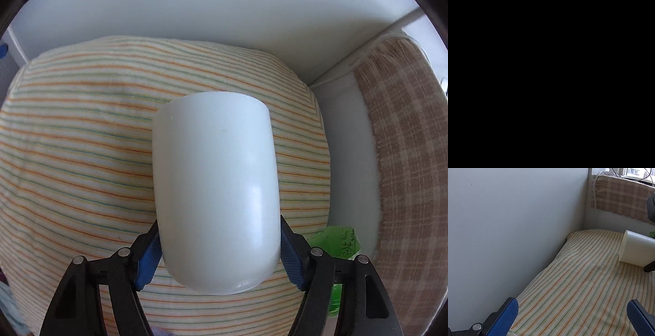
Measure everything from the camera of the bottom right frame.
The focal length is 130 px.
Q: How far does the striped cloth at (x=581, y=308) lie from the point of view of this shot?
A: 17.8 cm
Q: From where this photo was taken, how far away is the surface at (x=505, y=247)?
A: 22.4 cm
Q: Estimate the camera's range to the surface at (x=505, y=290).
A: 24.6 cm
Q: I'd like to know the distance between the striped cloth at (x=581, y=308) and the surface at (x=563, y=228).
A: 26.0 cm
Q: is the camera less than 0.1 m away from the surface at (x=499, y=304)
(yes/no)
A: No
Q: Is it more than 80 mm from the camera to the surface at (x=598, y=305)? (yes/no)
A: Yes
